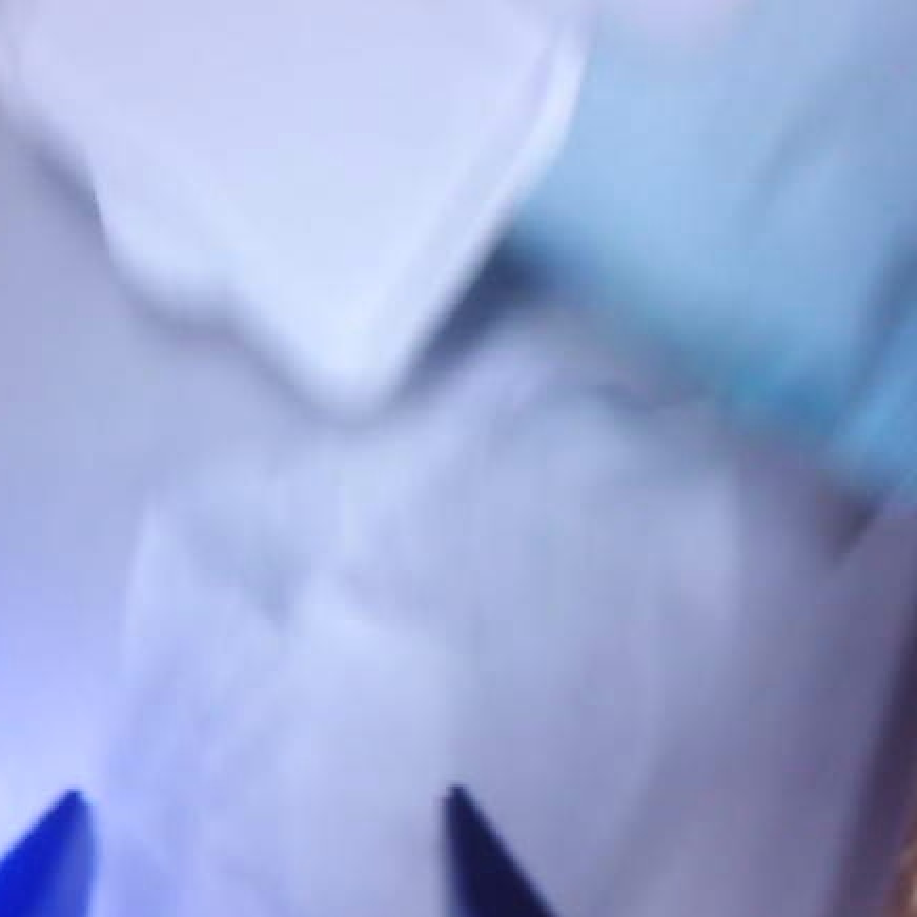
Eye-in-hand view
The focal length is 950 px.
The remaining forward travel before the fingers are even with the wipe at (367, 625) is seven centimetres.
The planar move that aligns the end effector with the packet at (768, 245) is six centimetres to the right and four centimetres up.
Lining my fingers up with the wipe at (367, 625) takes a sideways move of one centimetre to the right.
